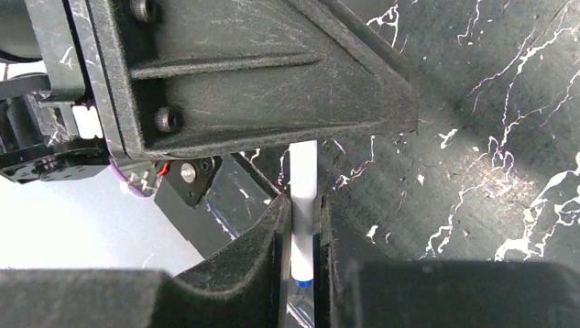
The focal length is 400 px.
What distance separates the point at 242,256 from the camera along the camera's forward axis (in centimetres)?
8.9

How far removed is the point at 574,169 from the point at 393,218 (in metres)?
0.12

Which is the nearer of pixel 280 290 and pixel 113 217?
pixel 280 290

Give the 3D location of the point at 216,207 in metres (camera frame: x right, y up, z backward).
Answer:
(-0.072, -0.043, -0.406)

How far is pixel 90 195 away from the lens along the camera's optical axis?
553 mm

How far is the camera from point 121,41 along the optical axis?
0.328 feet

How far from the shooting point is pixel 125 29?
0.331 feet

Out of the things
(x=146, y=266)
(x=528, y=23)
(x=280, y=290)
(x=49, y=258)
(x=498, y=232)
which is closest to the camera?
(x=280, y=290)

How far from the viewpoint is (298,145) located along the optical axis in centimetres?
13.4

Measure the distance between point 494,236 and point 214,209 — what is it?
26.1 cm

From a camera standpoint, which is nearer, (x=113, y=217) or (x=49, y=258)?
(x=113, y=217)

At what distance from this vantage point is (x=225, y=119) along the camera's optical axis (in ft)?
0.39

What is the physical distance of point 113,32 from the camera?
0.323ft

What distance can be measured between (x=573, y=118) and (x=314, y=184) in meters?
0.17

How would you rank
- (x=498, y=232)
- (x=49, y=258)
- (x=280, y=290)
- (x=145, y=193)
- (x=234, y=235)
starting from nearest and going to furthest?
(x=280, y=290) → (x=498, y=232) → (x=234, y=235) → (x=145, y=193) → (x=49, y=258)

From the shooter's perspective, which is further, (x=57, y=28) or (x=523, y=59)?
(x=523, y=59)

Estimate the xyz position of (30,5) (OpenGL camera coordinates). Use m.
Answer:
(-0.065, 0.040, -0.105)

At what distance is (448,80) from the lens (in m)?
0.24

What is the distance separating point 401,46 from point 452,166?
0.09m

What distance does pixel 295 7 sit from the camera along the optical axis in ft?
0.34

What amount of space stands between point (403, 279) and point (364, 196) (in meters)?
0.27

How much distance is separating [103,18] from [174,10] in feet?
0.06

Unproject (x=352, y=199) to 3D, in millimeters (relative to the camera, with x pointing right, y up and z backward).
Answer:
(49, -27, -306)
